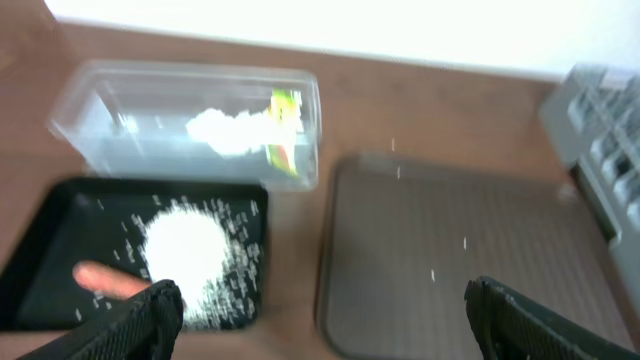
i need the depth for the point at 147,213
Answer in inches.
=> approx. 17.1in
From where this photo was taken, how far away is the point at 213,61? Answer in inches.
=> approx. 25.3in
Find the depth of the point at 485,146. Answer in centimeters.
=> approx. 57.8cm
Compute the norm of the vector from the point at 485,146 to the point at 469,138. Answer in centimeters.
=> approx. 3.1cm
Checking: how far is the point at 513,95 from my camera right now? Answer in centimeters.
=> approx. 67.2cm
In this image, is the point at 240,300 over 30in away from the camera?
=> no
